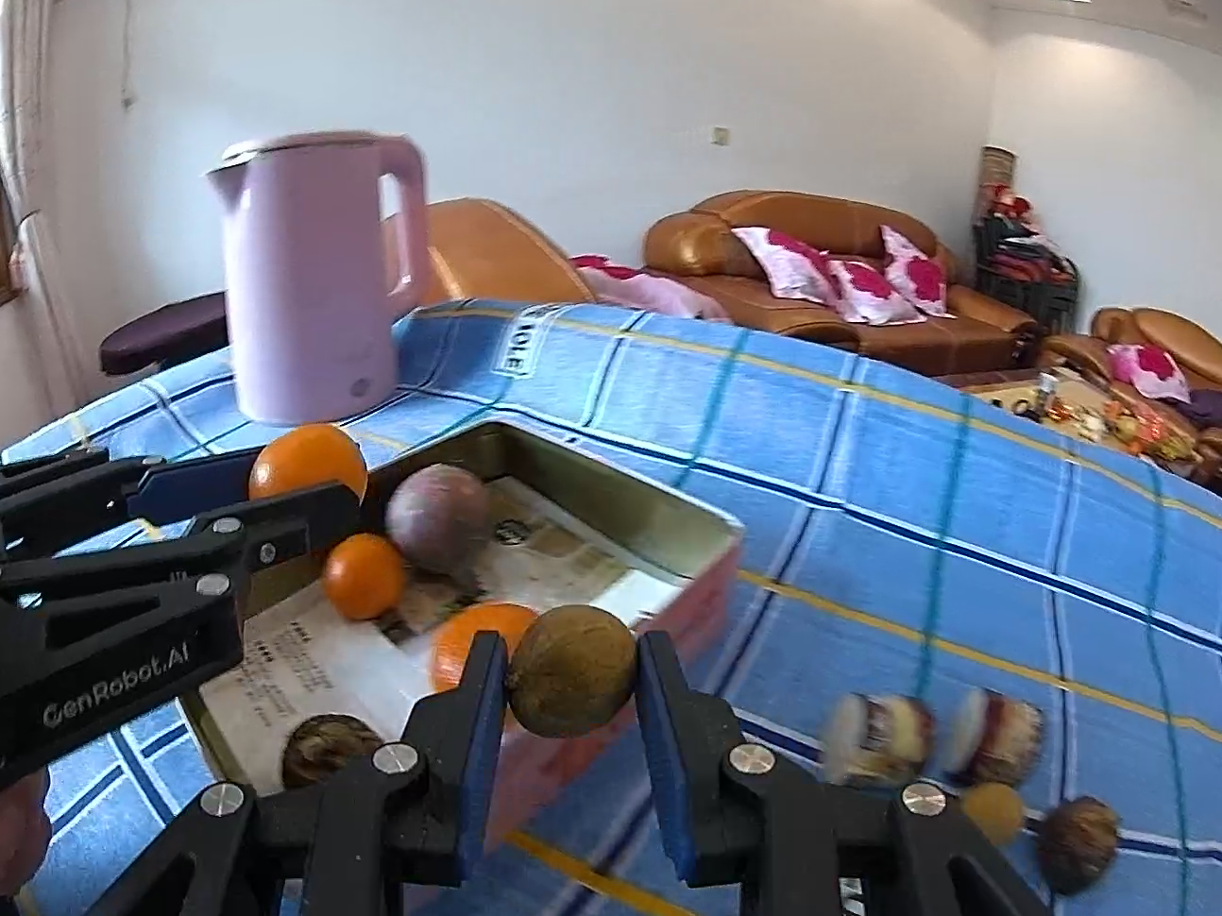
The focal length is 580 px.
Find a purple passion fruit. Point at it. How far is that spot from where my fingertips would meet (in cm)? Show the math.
Where the fingertips would meet: at (570, 657), depth ≈ 12.9 cm
Purple passion fruit: at (436, 518), depth ≈ 23.5 cm
Ahead = object depth - fingertip depth = 23.5 - 12.9 = 10.6 cm
Right of the fingertips ≈ -5.4 cm
Down from the fingertips ≈ -2.8 cm
Total distance = √(ahead² + right² + down²) = √(10.6² + (-5.4)² + (-2.8)²) = 12.2 cm
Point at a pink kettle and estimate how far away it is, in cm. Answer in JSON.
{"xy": [318, 278], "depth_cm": 36.1}
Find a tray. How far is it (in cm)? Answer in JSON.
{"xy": [691, 537], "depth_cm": 23.8}
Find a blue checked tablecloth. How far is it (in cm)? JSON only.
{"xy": [937, 528], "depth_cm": 27.8}
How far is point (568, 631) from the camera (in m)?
0.11
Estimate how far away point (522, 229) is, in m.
1.17
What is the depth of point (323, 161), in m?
0.32
